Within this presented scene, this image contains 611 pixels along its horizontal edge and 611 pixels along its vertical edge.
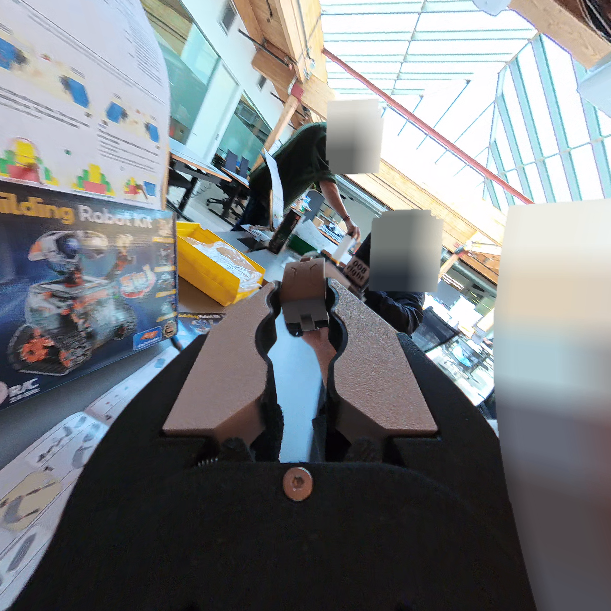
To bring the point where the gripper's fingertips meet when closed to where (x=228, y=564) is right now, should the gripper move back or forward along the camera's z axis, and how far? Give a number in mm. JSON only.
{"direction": "back", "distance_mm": 112}

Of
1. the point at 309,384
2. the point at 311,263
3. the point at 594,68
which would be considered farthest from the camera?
the point at 594,68

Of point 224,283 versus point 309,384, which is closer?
point 309,384

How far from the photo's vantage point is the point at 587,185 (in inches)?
194.43

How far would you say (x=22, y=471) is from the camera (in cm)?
24.5

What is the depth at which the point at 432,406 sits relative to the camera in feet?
0.23

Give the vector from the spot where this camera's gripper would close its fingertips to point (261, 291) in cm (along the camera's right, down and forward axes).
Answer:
(-2.0, 0.8, -3.3)

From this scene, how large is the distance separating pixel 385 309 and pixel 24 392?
1.08m

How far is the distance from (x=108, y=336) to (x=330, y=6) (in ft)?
23.87

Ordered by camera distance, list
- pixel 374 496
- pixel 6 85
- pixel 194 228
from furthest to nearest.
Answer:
1. pixel 194 228
2. pixel 6 85
3. pixel 374 496

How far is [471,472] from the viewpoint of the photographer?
5.5cm

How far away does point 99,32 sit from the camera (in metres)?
0.34

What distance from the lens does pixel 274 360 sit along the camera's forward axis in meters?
0.66

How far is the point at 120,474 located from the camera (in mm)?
55

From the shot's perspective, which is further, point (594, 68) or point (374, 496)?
point (594, 68)

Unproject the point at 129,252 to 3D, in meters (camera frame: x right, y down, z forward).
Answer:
(-0.251, -0.075, 0.366)

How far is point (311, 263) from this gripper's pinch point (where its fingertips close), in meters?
0.01

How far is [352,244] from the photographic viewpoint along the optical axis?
5.932ft

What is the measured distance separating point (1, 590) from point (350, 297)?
0.34m

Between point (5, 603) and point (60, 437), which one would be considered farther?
point (60, 437)

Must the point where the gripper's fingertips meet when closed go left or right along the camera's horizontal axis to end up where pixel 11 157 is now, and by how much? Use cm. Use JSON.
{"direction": "left", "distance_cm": 33.2}

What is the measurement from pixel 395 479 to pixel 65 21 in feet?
1.77

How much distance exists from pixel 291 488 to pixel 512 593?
1.44 inches

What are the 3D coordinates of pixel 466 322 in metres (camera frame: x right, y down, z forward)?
(2.921, 0.310, 4.665)

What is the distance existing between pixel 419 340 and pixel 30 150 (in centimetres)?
158.1

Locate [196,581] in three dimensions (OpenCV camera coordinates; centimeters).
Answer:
(-1.7, 4.2, 3.9)

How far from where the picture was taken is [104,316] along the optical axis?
1.129 feet
